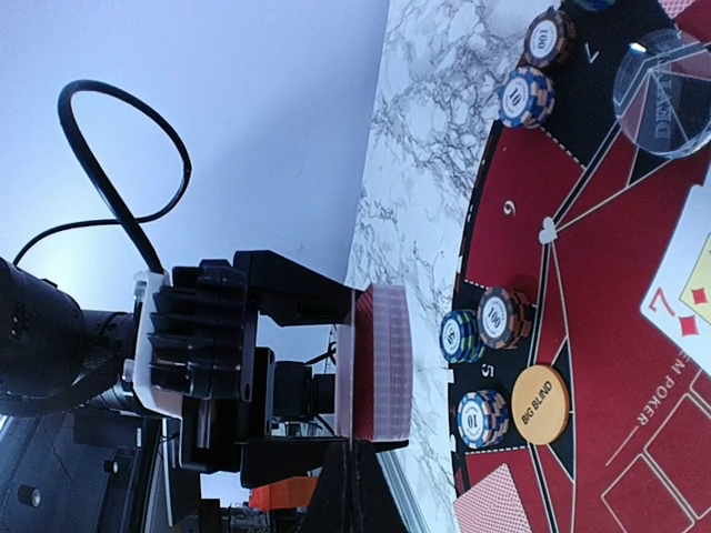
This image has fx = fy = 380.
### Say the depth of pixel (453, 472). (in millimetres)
278mm

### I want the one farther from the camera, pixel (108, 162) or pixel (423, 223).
pixel (108, 162)

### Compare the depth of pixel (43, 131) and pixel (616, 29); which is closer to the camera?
pixel (616, 29)

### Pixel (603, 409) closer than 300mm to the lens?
yes

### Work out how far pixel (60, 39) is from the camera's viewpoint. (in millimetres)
453mm

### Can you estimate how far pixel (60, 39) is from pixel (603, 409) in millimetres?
829mm

